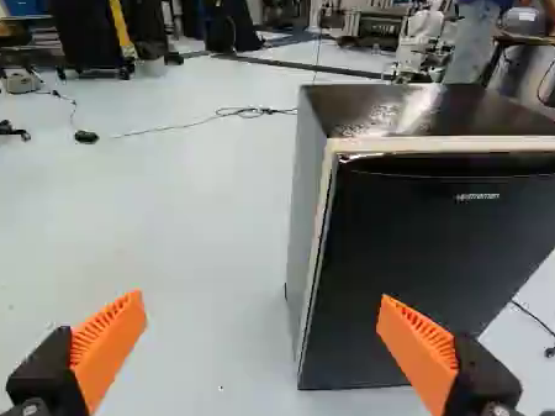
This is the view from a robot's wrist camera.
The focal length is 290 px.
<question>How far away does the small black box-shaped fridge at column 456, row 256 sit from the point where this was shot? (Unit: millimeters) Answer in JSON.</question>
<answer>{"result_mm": 564}</answer>
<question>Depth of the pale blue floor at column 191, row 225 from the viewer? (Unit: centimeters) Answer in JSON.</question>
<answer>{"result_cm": 149.6}</answer>
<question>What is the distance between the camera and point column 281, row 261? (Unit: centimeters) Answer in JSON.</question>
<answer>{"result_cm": 130.9}</answer>
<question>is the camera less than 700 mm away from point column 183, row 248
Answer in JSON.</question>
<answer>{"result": false}</answer>
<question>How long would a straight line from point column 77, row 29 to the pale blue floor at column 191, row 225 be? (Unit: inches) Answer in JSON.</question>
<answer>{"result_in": 135.2}</answer>
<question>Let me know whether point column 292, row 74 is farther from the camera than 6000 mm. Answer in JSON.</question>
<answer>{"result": false}</answer>
